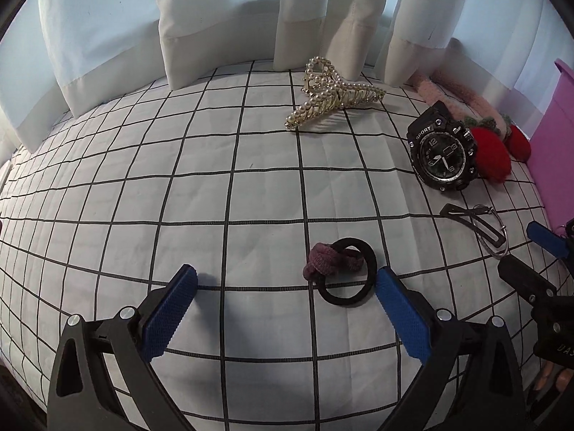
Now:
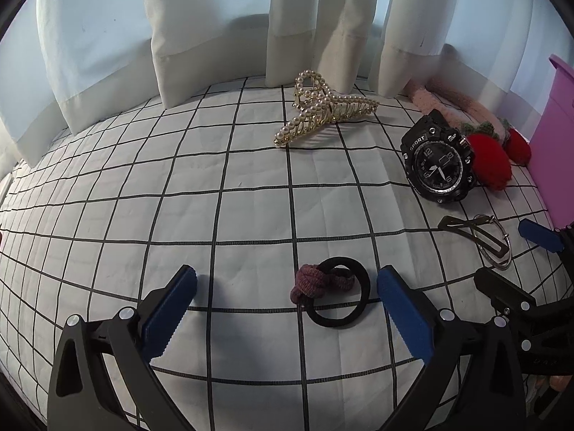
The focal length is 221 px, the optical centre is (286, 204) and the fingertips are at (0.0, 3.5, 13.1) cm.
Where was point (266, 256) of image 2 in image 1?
[278, 236]
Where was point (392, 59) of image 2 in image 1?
[400, 49]
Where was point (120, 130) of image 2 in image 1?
[125, 112]
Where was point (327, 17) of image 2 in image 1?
[337, 6]
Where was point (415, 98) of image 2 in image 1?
[421, 89]
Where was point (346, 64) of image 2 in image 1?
[354, 51]
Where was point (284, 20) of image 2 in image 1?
[295, 6]
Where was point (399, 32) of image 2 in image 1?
[408, 24]
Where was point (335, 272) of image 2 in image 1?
[346, 252]
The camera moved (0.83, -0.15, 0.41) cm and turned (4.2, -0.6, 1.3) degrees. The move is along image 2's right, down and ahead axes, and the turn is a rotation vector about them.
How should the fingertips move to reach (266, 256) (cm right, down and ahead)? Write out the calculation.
Match in image 1: (278, 236)
Lens distortion: small
Corrected for the turn = (278, 236) rotated by (-4.2, 0.6, -1.3) degrees = (281, 253)
Disparity in x = 281 - 266 = 15 px
Pixels from centre = 281 - 286 = -5 px
Depth = (focal length * move right - pixels from centre * move ahead) / disparity = (221 * 0.83 - (-5) * 0.41) / 15 = (183.43 - (-2.05)) / 15 = 185.48 / 15 = 12.4 cm
Right of the camera = (x - centre x) * depth / focal length = (266 - 286) * 12.4 / 221 = -1.1 cm
Down from the camera = (y - centre y) * depth / focal length = (256 - 204) * 12.4 / 221 = 2.9 cm
Offset = (right, down, depth) - fingertips = (-1.1, 2.9, 12.4) - (0.0, 3.5, 13.1) = (-1.1, -0.6, -0.7) cm
Between the fingers? yes
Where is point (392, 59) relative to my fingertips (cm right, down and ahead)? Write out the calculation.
Match in image 1: (400, 49)
Lens distortion: too large to triangulate
Estimated depth: about 18.1 cm
Right of the camera: about 11.6 cm
Down from the camera: about -15.7 cm
Offset = (right, down, depth) - fingertips = (11.6, -15.7, 18.1) - (0.0, 3.5, 13.1) = (11.6, -19.2, 5.0) cm
Between the fingers? no
